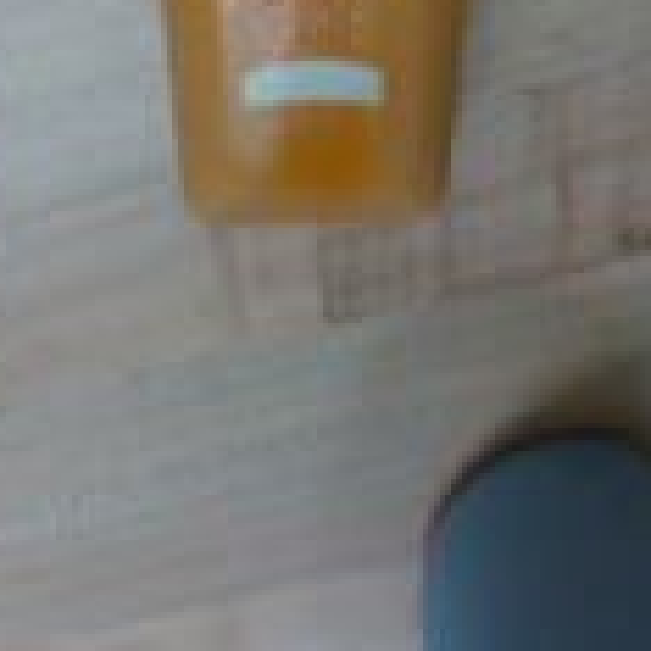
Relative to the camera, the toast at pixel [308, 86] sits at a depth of 0.094 m.
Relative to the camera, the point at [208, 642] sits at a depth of 0.202 m.
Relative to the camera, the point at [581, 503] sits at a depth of 0.151 m.
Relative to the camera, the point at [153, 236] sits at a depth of 0.131 m.
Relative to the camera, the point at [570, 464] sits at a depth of 0.156 m.
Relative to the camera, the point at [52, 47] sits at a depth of 0.113 m.
